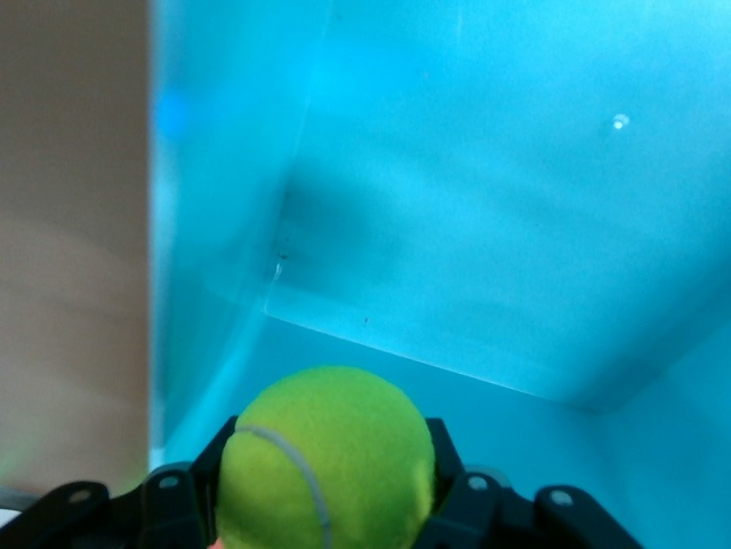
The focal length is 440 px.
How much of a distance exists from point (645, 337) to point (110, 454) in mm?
400

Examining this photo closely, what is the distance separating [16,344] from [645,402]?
38.1 cm

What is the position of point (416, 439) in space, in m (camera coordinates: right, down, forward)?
(0.014, 0.046, 0.125)

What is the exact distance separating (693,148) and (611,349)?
0.109 m

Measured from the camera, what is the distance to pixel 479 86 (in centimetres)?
15.7

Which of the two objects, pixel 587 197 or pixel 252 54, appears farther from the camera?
pixel 587 197

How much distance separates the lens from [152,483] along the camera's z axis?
11.0cm

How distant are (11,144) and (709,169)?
0.917 ft

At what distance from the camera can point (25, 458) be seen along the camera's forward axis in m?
0.391

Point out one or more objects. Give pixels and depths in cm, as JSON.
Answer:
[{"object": "tennis ball", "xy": [328, 461], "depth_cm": 11.2}]

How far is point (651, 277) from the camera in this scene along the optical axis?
197mm

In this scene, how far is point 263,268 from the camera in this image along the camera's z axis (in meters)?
0.209

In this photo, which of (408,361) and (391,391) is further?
(408,361)

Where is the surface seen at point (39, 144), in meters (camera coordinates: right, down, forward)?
(-0.138, -0.055, 0.183)

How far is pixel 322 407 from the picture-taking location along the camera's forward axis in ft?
0.404

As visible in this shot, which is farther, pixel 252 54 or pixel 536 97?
pixel 536 97

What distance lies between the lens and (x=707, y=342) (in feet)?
0.705

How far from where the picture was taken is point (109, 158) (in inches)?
7.20
